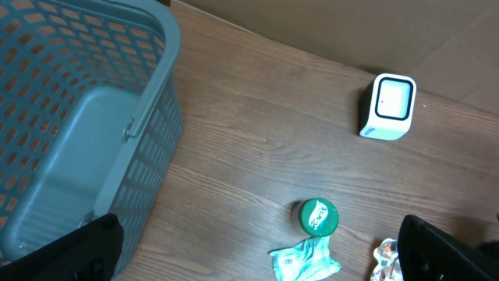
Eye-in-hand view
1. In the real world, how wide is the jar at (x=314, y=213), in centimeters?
6.3
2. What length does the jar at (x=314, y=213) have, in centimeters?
9.0
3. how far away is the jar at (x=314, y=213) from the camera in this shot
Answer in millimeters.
434
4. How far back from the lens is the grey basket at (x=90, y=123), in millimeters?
531
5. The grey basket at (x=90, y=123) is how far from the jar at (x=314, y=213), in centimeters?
48.5
